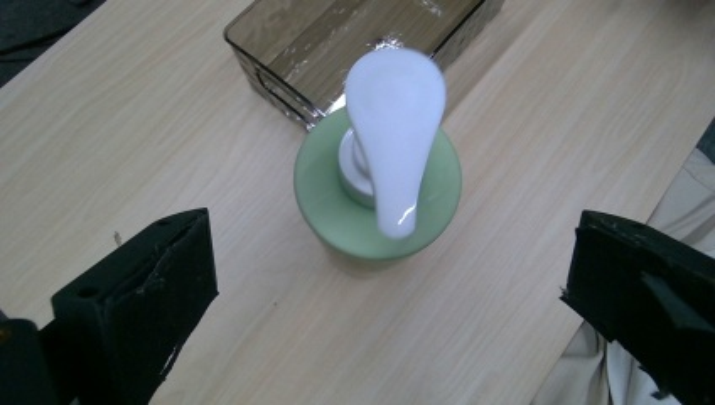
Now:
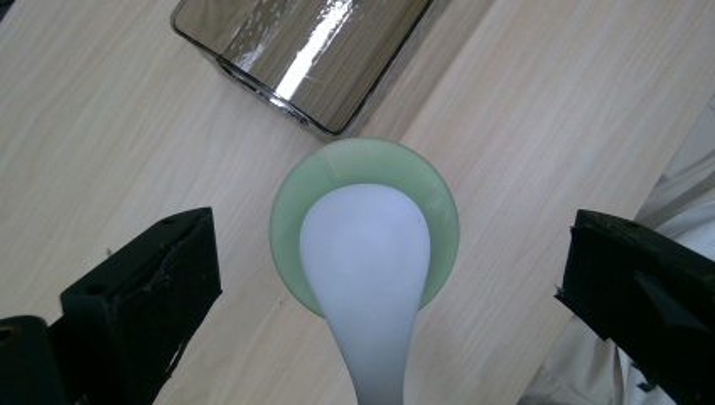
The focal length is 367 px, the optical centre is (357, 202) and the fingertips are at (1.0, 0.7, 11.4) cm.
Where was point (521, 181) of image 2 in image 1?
[516, 213]
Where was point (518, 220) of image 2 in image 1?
[513, 248]
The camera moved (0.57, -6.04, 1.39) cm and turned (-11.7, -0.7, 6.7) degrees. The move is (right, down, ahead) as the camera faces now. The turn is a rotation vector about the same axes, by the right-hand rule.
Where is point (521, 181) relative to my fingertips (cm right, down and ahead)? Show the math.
In image 1: (516, 213)
Lens distortion: small
With the camera's turn undone = (516, 213) rotated by (11.7, 0.7, -6.7) degrees = (520, 118)
Disparity in y = 118 − 181 = -63 px
Pixels from centre = 118 − 202 = -84 px
Depth = (focal length × move down − pixels from centre × move ahead) / disparity = (367 × (-6.04) − (-84) × 1.39) / (-63) = (-2216.68 − (-116.76)) / (-63) = -2099.92 / (-63) = 33.3 cm
Right of the camera ≈ 15.0 cm
Down from the camera ≈ -2.0 cm
From the fingertips = (right, down, depth) − fingertips = (15.0, -2.0, 33.3) − (1.0, 0.7, 11.4) = (14.0, -2.7, 21.9) cm
Between the fingers? no
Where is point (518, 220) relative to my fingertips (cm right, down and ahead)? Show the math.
In image 1: (513, 248)
Lens distortion: small
With the camera's turn undone = (513, 248) rotated by (11.7, 0.7, -6.7) degrees = (518, 154)
Disparity in y = 154 − 220 = -66 px
Pixels from centre = 154 − 202 = -48 px
Depth = (focal length × move down − pixels from centre × move ahead) / disparity = (367 × (-6.04) − (-48) × 1.39) / (-66) = (-2216.68 − (-66.72)) / (-66) = -2149.96 / (-66) = 32.6 cm
Right of the camera = (x − centre x) × depth / focal length = (518 − 357) × 32.6 / 367 = 14.3 cm
Down from the camera = (y − centre y) × depth / focal length = (220 − 202) × 32.6 / 367 = 1.6 cm
From the fingertips = (right, down, depth) − fingertips = (14.3, 1.6, 32.6) − (1.0, 0.7, 11.4) = (13.3, 0.9, 21.2) cm
Between the fingers? no
